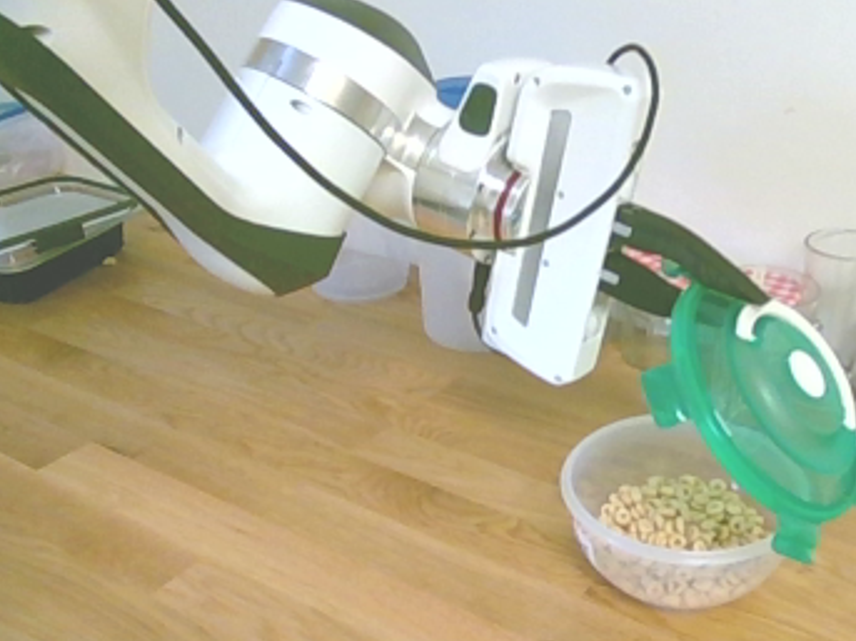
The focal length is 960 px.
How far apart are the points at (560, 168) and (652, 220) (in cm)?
6.3
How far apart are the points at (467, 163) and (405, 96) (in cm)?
5.3
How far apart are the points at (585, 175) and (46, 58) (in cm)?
28.4
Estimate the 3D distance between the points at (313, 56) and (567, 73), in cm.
14.0
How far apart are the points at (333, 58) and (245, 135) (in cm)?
6.4
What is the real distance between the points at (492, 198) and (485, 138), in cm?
3.7
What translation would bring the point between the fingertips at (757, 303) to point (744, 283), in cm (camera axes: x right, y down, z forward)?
-0.8, -1.1, -0.6
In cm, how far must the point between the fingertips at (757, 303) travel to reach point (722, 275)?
2.6
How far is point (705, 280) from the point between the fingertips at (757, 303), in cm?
3.2
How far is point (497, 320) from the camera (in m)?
0.634
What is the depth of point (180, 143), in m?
0.461
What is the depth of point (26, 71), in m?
0.387
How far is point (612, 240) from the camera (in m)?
0.575
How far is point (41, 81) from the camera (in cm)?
39.1
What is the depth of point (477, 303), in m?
0.655
